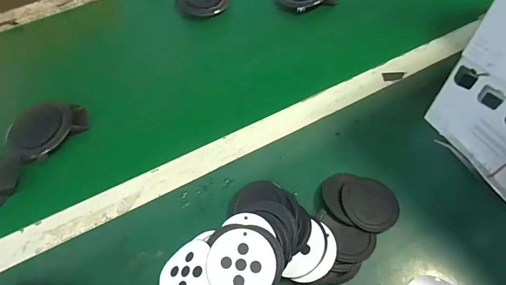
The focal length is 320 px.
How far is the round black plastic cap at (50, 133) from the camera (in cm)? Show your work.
Opposite edges: (6, 150), (79, 105)
Actual span ≈ 11.6 cm
Apparent span = √((79 − 6)² + (150 − 105)²) = 86 px
Depth = focal length × actual span ÷ apparent span = 320 × 11.6 ÷ 86 = 43.2 cm
